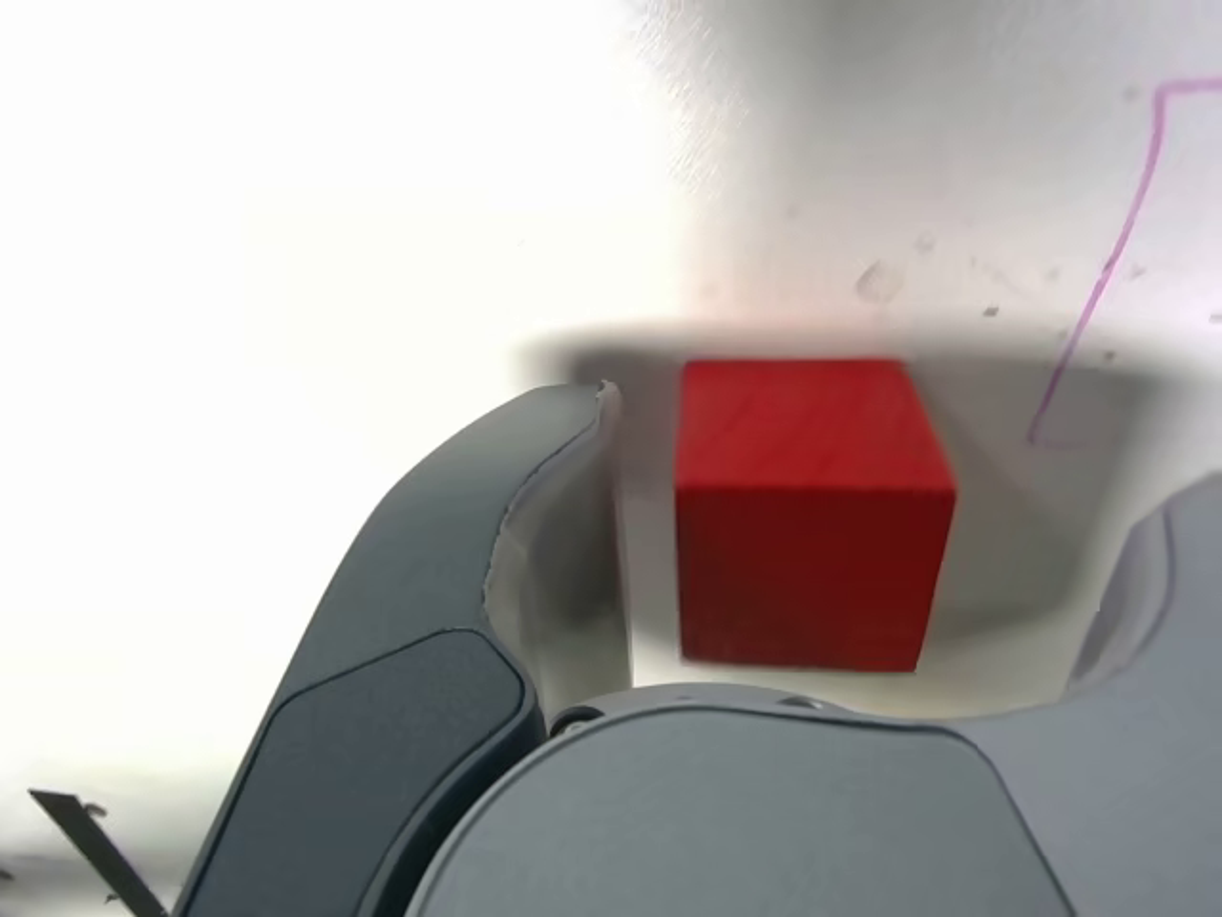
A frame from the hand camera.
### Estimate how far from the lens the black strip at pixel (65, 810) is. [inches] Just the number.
11.3

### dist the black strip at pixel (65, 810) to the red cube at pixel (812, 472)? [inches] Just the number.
12.9

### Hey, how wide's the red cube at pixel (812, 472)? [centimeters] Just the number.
3.9

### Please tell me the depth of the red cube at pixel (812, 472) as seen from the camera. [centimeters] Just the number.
10.8

